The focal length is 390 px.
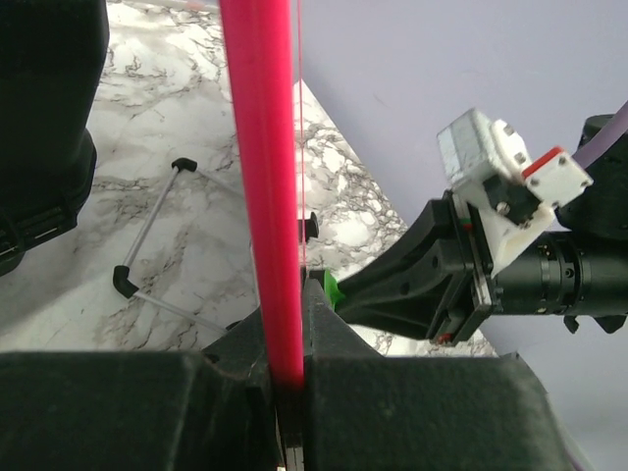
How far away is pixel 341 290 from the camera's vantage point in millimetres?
284

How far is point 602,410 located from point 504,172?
2.195ft

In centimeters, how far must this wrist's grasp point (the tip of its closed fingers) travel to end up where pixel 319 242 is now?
31.7

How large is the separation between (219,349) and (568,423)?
799mm

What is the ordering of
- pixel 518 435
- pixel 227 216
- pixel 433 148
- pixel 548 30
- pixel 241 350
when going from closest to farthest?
pixel 518 435
pixel 241 350
pixel 227 216
pixel 548 30
pixel 433 148

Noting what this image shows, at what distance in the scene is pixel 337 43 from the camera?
0.62 meters

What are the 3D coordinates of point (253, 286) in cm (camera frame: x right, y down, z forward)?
(-6.1, 4.4, 37.0)

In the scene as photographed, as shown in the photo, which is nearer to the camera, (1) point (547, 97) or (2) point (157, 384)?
(2) point (157, 384)

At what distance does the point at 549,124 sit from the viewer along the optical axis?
514 millimetres

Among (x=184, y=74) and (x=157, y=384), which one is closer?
(x=157, y=384)

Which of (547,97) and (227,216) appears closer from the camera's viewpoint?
(227,216)

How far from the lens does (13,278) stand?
24.5cm

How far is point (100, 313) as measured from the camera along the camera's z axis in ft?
0.89

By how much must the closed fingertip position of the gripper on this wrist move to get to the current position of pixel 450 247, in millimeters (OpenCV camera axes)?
(82, -15, 67)

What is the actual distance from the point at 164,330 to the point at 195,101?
0.887ft

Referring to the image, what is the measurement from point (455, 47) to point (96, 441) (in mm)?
621

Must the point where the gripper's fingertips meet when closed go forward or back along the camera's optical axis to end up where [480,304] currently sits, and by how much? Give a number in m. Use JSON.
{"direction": "forward", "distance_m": 0.056}

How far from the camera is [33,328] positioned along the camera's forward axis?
0.788 feet

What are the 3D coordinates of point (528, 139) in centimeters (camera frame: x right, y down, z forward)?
(29.7, -14.1, 53.3)

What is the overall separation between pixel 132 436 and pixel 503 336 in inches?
28.85

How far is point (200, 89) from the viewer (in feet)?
1.48

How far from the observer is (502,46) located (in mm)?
508

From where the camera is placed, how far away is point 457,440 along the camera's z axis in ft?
0.10

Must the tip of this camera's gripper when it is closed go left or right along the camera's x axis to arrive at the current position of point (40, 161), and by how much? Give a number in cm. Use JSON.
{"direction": "left", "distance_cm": 10.4}

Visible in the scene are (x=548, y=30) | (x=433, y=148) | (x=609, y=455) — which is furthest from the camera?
(x=609, y=455)

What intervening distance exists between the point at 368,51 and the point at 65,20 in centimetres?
56.0

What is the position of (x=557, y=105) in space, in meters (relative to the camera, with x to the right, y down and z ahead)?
(0.318, -0.178, 0.501)
